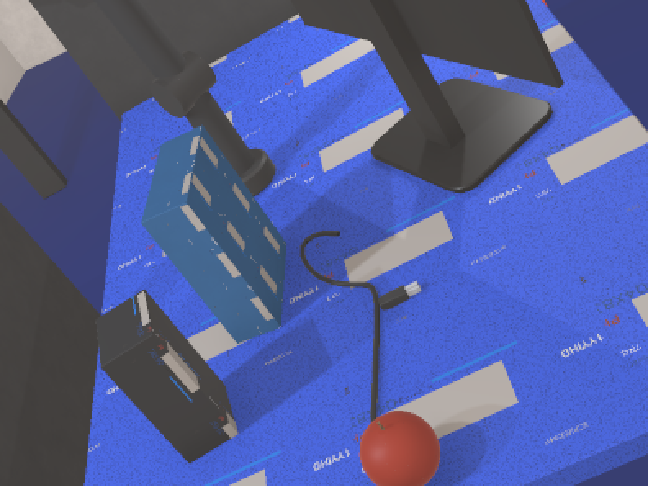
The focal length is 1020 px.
- how far between the box @ [164, 377] and pixel [125, 211]
[a] 0.32 meters
[b] 1.28 meters
[c] 0.64 meters
- [c]
- Please tell me whether pixel [125, 211] or the box @ [164, 377] is farther from the camera.
[a] pixel [125, 211]
[b] the box @ [164, 377]
- [a]
- What's the spatial distance between pixel [491, 118] and pixel [207, 262]?
[a] 0.14 meters
[b] 0.42 meters
[c] 0.08 meters
[d] 0.24 meters
- [b]
- Is it more than 2 meters from the camera to pixel [460, 85]?
[a] No
[b] Yes
- [a]
